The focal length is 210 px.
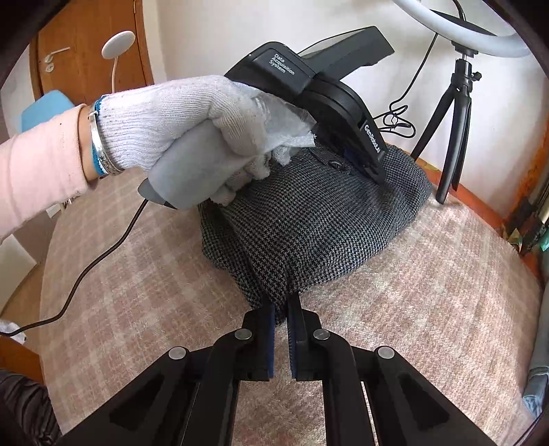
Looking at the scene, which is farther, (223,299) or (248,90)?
(223,299)

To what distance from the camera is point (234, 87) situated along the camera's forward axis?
0.09m

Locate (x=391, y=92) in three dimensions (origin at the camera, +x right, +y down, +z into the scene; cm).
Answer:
(21.1, -26.8, 28.6)

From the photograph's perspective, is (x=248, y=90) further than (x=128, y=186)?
No

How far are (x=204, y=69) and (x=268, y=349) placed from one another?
1.06 meters

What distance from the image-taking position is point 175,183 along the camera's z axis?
0.411 ft

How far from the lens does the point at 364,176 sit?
0.638 ft

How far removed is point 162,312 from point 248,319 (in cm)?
10.2

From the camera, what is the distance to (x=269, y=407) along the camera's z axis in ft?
0.34

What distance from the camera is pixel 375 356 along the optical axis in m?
0.07

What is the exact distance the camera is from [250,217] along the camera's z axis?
152 millimetres

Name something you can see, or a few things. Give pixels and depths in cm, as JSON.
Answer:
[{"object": "pocket button", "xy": [338, 164], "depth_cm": 19.4}]

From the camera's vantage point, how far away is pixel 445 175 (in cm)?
21.1

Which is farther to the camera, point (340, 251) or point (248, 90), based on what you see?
point (340, 251)

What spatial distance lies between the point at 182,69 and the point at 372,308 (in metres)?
1.39

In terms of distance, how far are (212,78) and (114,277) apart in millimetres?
205

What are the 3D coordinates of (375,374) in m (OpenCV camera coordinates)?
(0.037, 0.051, 0.062)

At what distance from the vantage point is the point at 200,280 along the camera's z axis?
171 millimetres
